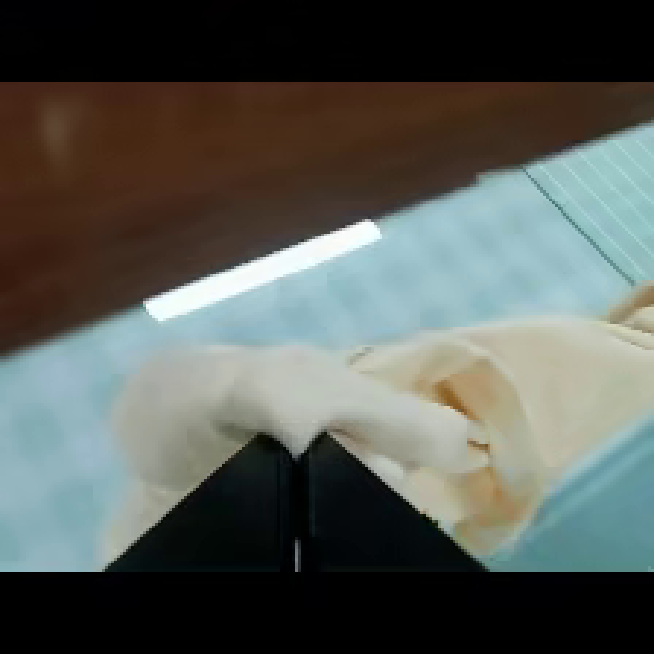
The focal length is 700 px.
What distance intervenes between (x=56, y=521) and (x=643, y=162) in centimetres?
105.3

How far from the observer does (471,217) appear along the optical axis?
975mm

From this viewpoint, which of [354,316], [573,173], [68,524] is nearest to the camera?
[68,524]

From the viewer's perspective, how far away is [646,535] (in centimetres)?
75.2

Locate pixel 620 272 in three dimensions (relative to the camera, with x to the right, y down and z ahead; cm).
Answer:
(44.6, -9.2, 98.9)

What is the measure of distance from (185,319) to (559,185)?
63.4 cm

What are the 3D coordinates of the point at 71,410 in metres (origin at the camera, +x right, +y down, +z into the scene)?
(-0.228, 0.071, 0.688)

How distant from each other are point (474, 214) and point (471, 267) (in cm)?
10.0

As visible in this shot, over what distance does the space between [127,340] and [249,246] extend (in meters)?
0.213

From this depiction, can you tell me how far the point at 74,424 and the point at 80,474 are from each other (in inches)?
2.01

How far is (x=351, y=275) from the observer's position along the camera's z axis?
0.862 m

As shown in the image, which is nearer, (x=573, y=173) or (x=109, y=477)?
(x=109, y=477)

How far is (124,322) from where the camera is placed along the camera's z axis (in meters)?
0.754

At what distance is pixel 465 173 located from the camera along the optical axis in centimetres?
105.8

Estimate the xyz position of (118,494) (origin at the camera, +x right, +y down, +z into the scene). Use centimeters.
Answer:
(-17.4, 14.6, 65.4)

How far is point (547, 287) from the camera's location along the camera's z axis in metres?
0.935

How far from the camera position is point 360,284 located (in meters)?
0.858

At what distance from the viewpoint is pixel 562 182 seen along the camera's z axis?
1.073 metres

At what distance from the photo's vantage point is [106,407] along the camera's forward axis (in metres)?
0.698

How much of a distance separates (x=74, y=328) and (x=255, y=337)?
0.634ft

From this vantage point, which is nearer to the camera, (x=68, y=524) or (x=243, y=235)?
(x=68, y=524)

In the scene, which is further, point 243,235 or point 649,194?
point 649,194

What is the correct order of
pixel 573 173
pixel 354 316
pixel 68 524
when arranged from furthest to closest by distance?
1. pixel 573 173
2. pixel 354 316
3. pixel 68 524
